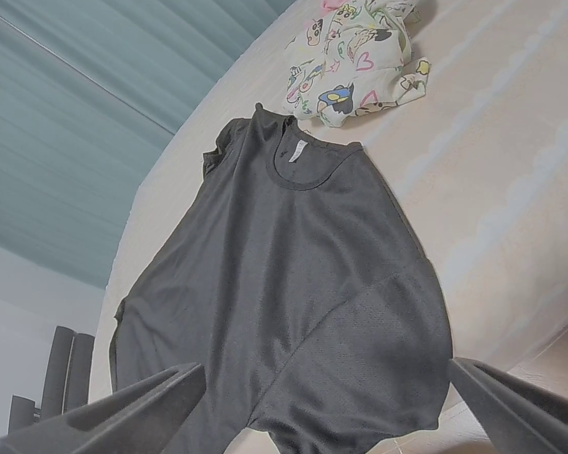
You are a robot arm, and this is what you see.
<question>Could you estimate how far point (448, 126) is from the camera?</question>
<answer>Roughly 7.2 inches from the viewpoint.</answer>
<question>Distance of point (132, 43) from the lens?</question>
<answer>The depth is 49.9 inches.</answer>
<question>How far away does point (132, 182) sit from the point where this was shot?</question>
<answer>Somewhere near 70.6 inches.</answer>
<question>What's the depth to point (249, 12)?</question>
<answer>About 52.4 inches.</answer>
